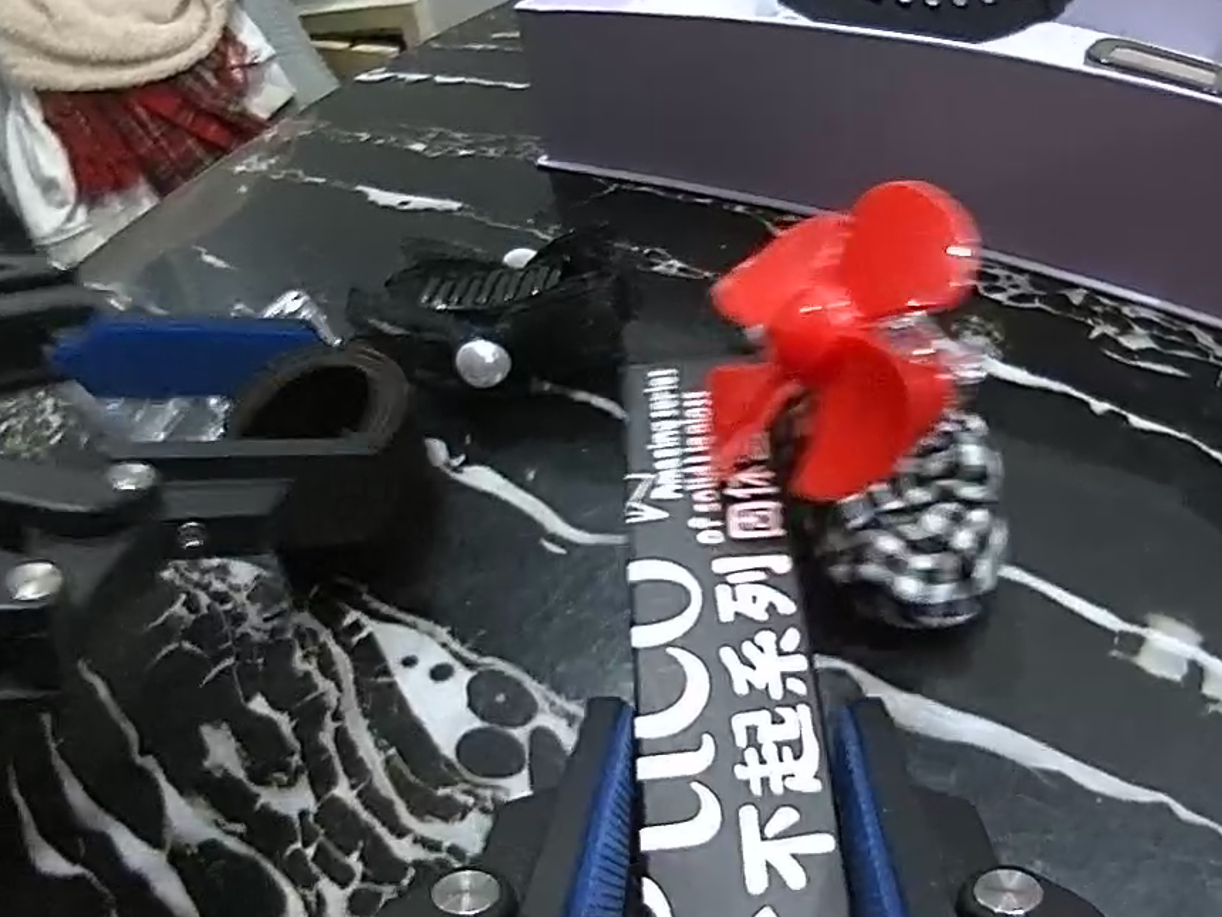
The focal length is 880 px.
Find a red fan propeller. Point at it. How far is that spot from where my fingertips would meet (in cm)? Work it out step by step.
Where the fingertips would meet: at (745, 734), depth ~ 12.9 cm
Red fan propeller: at (822, 295), depth ~ 12.2 cm
Ahead = object depth - fingertip depth = 12.2 - 12.9 = -0.7 cm
Right of the fingertips ~ 1.1 cm
Down from the fingertips ~ -6.5 cm
Straight-line distance = sqrt(ahead**2 + right**2 + down**2) = sqrt((-0.7)**2 + 1.1**2 + (-6.5)**2) = 6.6 cm
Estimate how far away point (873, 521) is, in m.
0.132
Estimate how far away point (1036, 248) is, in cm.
20.6
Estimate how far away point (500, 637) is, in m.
0.149
